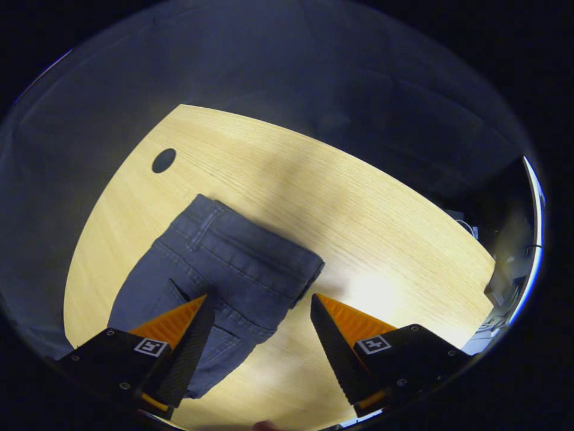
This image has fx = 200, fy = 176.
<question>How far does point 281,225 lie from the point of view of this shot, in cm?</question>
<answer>about 19.6 cm</answer>
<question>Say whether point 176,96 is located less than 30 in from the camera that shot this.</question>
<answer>yep</answer>
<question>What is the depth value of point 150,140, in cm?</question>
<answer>about 30.4 cm</answer>
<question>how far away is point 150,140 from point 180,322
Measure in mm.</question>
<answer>about 407 mm</answer>
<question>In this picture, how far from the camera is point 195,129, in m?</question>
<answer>about 0.285 m</answer>
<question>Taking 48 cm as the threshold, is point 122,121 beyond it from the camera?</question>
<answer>nope</answer>
